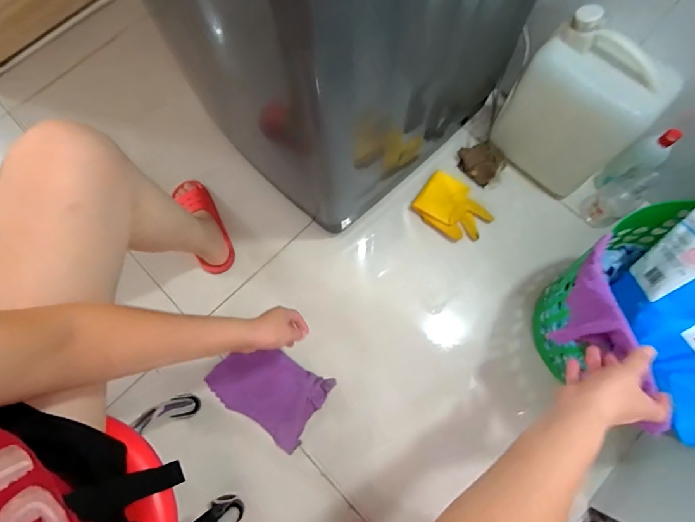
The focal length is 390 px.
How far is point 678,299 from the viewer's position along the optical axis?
604 millimetres

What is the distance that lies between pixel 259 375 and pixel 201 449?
7.14 inches

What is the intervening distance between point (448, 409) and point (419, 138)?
582 millimetres

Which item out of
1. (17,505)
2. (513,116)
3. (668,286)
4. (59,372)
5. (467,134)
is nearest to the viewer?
(17,505)

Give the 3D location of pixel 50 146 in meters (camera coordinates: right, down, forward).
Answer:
(-0.314, -0.121, 0.412)

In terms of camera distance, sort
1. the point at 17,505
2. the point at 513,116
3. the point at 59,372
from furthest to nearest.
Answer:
the point at 513,116
the point at 59,372
the point at 17,505

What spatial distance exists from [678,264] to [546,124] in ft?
1.18

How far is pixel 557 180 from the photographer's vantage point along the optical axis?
2.881 feet

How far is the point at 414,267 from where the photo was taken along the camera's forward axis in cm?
92.9

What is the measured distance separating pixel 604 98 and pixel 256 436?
0.91 meters

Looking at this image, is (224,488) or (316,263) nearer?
(224,488)

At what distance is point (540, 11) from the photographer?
0.77 meters

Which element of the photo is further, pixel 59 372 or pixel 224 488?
pixel 224 488

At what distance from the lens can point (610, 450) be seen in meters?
0.82

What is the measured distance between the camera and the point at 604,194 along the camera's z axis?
92.7cm

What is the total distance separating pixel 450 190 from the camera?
92.6 cm

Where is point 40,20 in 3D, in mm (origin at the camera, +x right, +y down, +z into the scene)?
(-844, -661, 1073)

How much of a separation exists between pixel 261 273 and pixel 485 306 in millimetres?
521

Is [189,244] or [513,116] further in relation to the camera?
[513,116]

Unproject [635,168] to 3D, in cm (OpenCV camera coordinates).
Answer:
(62.1, -19.9, 84.1)

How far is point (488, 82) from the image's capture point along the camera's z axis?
855mm

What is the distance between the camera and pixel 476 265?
0.90 meters

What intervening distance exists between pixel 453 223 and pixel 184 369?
67.9cm
